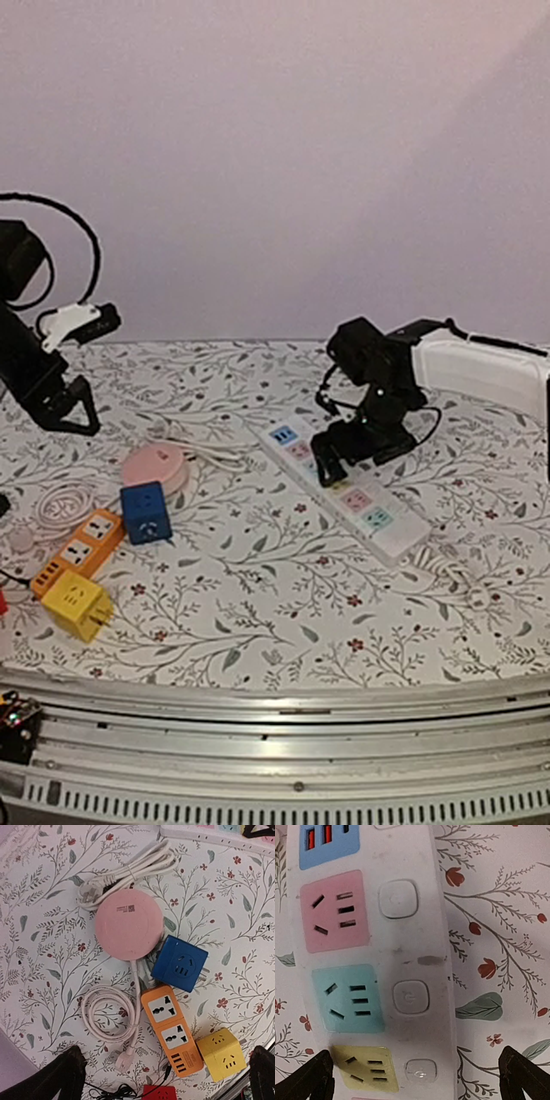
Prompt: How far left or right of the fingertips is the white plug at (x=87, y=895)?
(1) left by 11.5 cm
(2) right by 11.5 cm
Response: 1

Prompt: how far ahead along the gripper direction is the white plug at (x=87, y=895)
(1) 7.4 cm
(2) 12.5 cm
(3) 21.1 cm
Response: 3

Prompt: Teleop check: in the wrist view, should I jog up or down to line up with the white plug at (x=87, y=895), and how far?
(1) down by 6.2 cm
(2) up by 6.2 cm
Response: 2

